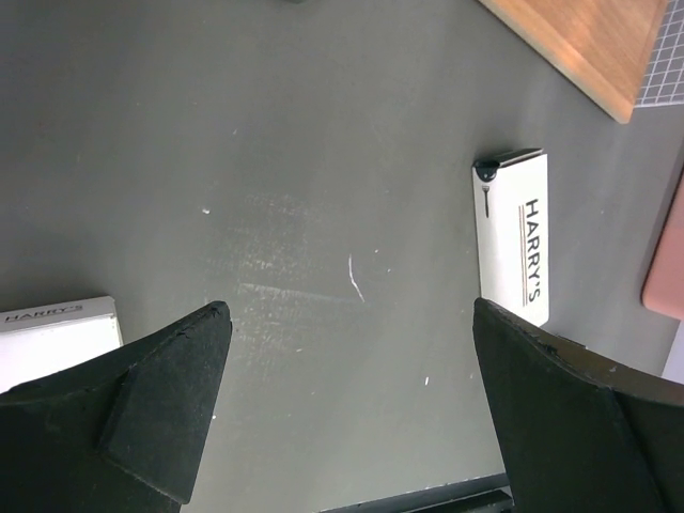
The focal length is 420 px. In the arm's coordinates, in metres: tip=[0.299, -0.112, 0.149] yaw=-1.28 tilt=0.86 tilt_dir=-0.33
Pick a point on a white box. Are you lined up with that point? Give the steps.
White box: pixel (509, 181)
Going straight down, the gripper lands at: (233, 251)
Offset right in the picture ≈ 0.214 m
Offset up in the picture ≈ 0.039 m
Picture right, in the arm's axes = (cos(yaw), sin(yaw)) = (cos(-1.28), sin(-1.28)) = (0.287, -0.958)
Picture up, in the arm's axes = (-sin(yaw), cos(yaw)) = (0.958, 0.287)
Move = offset right × picture right + offset up × picture up = 0.214 × (0.287, -0.958) + 0.039 × (0.958, 0.287) = (0.099, -0.194) m
Goal = tip + move = (0.299, -0.112) + (0.099, -0.194) = (0.398, -0.306) m
Distance to move = √(0.099² + (-0.194)²) = 0.218 m
Lined up (within 0.02 m)? 0.218 ≥ 0.02, so no
